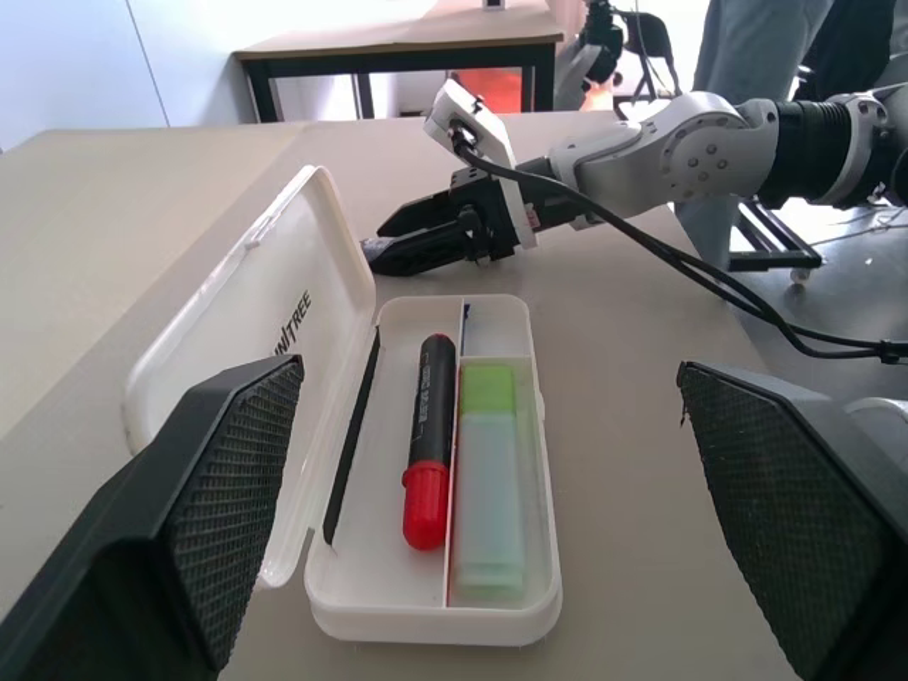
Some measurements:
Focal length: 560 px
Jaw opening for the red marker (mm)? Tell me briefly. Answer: Probably around 18mm.
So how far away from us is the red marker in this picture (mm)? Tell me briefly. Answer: 237mm or so.
